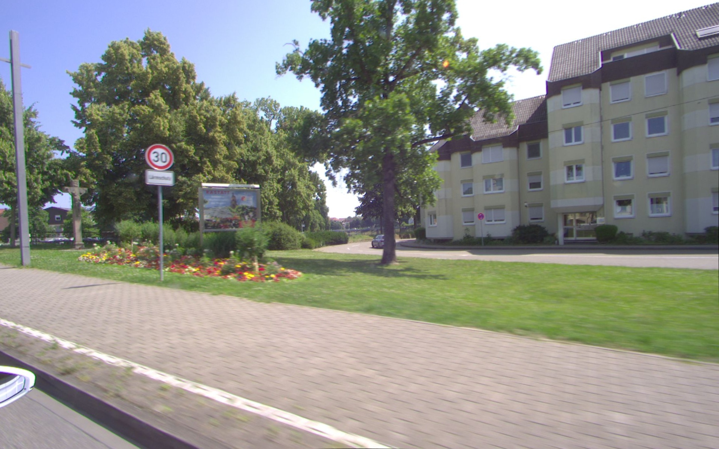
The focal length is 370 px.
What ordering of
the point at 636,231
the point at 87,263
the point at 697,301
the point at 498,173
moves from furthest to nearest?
the point at 498,173
the point at 636,231
the point at 87,263
the point at 697,301

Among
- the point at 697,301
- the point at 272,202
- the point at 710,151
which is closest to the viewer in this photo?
the point at 697,301

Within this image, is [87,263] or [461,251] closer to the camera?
[87,263]

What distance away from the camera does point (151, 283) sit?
8.64 meters

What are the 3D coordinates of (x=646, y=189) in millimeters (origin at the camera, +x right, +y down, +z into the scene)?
(20356, -2882, 26077)

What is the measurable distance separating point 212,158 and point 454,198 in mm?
22840

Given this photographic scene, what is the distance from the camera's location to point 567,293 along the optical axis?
858 cm

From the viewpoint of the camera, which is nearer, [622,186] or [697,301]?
[697,301]

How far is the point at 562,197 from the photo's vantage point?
2787 cm

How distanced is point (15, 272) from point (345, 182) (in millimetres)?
13771

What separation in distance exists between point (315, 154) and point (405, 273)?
6482 millimetres

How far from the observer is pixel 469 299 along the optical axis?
7.54 meters

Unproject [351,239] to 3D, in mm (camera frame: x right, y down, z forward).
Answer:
(-1264, 1117, 53655)

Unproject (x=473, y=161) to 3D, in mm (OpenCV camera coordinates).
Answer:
(10743, -6327, 34643)

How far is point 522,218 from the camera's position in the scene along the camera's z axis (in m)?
33.2

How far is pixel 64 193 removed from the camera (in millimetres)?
22836

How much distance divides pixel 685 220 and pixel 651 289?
72.1 ft

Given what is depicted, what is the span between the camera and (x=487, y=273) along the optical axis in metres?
13.5

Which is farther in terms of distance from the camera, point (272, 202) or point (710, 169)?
point (272, 202)

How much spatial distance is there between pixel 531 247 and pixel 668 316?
79.9 feet

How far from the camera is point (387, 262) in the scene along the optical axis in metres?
16.5

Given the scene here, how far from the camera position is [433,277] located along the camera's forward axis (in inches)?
465

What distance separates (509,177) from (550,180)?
4.32m
